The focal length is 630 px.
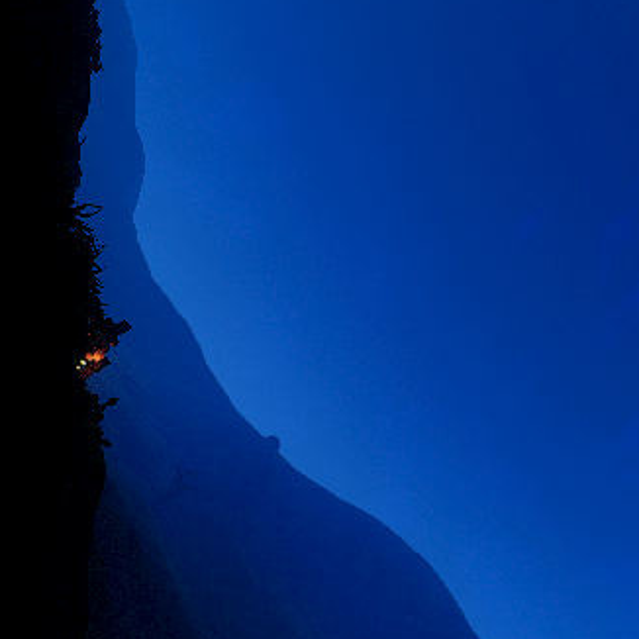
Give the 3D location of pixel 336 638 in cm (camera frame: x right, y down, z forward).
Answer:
(208, 4028, 7684)

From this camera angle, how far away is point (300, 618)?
2920 inches

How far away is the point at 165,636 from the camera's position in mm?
35927

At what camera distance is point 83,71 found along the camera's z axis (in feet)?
47.9

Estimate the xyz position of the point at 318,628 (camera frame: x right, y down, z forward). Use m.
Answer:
(-0.11, 38.76, 76.67)

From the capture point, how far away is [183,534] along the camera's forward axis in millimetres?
71055

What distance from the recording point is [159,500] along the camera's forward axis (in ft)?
231

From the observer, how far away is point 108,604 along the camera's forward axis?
23546mm

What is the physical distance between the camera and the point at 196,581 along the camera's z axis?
64.0 meters

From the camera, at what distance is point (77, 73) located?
46.9 ft

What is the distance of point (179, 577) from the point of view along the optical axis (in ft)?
204

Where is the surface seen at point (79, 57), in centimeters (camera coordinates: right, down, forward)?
(-481, -530, 1428)
